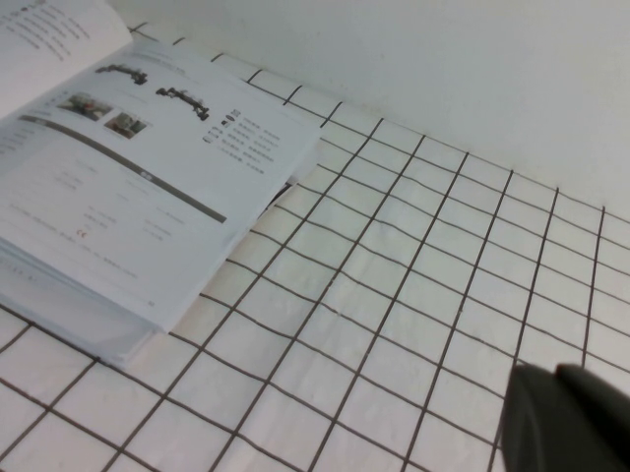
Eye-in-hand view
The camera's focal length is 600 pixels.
what is distance of the surface at (402, 338) to the camera
Roughly is fine. 42 centimetres
Which of the two, the surface at (236, 35) or the book at (129, 187), is further from the camera? the surface at (236, 35)
What is the range offset of the surface at (190, 210) behind the surface at (525, 418)? Roughly is fine. 34 centimetres
